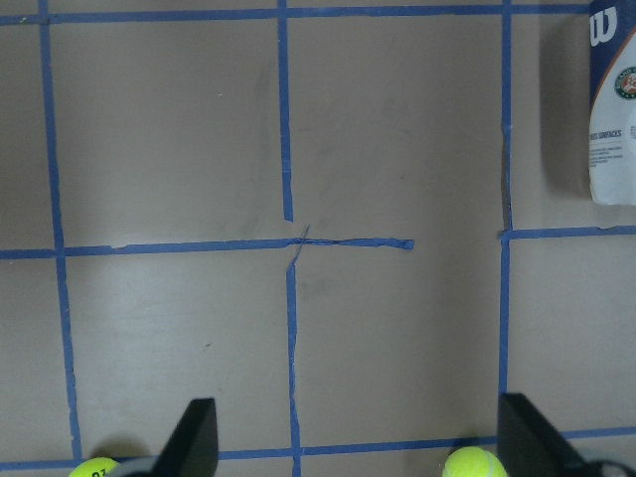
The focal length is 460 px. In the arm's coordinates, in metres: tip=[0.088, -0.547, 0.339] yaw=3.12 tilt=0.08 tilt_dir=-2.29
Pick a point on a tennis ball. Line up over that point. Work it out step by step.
Tennis ball: pixel (469, 461)
Spot straight below the gripper: (318, 279)
Offset right in the image ≈ 0.157 m
Offset up in the image ≈ -0.199 m
Image right, in the arm's axes = (cos(yaw), sin(yaw)) = (cos(3.12), sin(3.12)) = (-1.000, 0.022)
Image up, in the arm's axes = (-sin(yaw), cos(yaw)) = (-0.022, -1.000)
Move = offset right × image right + offset up × image up = 0.157 × (-1.000, 0.022) + (-0.199) × (-0.022, -1.000) = (-0.153, 0.202) m
Goal = tip + move = (0.088, -0.547) + (-0.153, 0.202) = (-0.065, -0.345) m
Distance to move = √((-0.153)² + 0.202²) = 0.253 m
Already lined up (within 0.02 m)? 0.253 ≥ 0.02, so no
